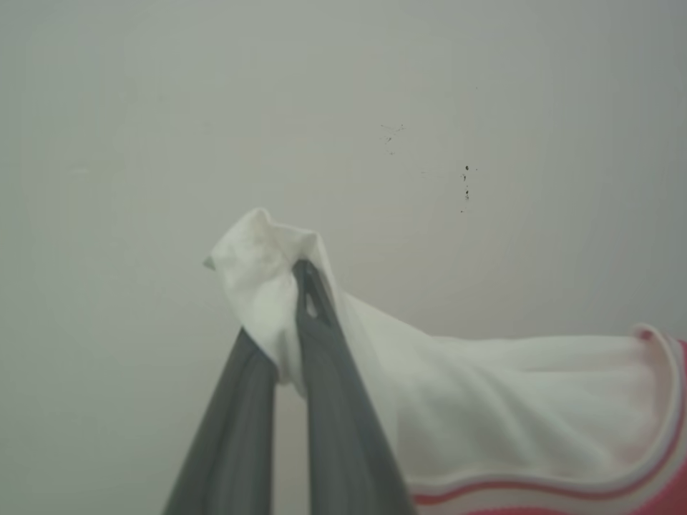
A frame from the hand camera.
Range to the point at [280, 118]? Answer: 39.1 centimetres
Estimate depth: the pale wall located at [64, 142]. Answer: 33.2 centimetres
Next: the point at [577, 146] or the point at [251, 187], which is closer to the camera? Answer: The point at [251, 187]
